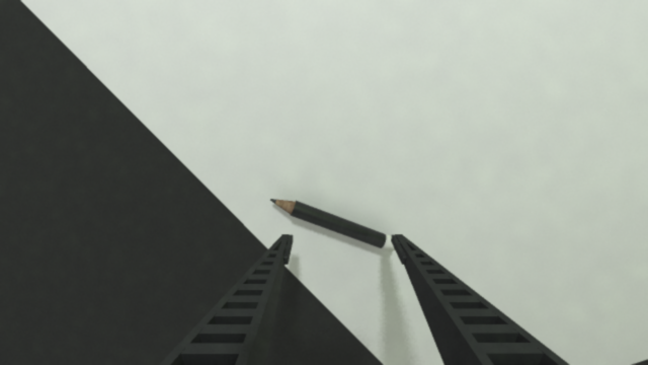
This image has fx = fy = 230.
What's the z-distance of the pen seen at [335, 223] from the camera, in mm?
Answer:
145 millimetres or so.
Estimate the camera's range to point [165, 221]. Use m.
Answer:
Somewhere near 0.155 metres.
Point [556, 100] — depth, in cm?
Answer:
It's about 12.7 centimetres away.
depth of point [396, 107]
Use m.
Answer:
About 0.128 metres.
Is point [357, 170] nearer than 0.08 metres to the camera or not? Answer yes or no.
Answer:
no
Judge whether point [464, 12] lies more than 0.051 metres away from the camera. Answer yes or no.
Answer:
yes
